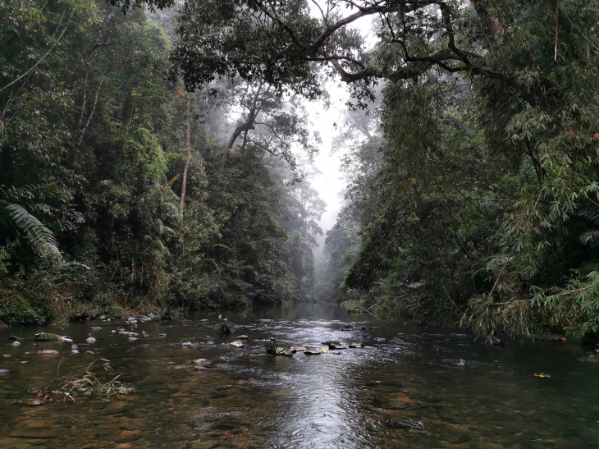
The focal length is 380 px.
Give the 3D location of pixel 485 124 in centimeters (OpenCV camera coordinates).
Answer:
(406, -219, 825)

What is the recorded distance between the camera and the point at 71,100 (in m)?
11.1

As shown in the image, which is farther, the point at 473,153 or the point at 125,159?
the point at 125,159

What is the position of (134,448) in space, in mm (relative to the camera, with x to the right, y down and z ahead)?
(-1303, 1765, 3015)

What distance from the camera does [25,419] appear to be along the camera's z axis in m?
3.38

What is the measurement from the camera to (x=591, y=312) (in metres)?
5.28

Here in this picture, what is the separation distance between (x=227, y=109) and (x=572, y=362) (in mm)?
22051

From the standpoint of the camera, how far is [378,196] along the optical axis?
12.2 metres

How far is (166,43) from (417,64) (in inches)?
605

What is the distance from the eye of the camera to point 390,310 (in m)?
13.5

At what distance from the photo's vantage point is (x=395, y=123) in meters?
7.76

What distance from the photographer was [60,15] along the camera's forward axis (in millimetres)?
11662

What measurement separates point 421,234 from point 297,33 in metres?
6.11

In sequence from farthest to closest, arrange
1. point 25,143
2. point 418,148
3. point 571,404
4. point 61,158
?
point 61,158 > point 25,143 > point 418,148 > point 571,404

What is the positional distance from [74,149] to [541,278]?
13.9 metres

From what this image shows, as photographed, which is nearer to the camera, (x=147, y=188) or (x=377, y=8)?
(x=377, y=8)

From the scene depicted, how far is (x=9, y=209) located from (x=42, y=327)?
9.71 feet

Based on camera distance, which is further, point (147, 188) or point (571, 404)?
point (147, 188)

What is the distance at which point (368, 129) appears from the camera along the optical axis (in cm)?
3808

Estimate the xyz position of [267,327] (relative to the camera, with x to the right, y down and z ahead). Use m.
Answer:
(-1.05, 3.35, 12.34)

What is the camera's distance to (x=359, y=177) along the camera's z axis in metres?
24.0

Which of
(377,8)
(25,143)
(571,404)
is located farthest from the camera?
(25,143)

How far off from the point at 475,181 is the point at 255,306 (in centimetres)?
1827
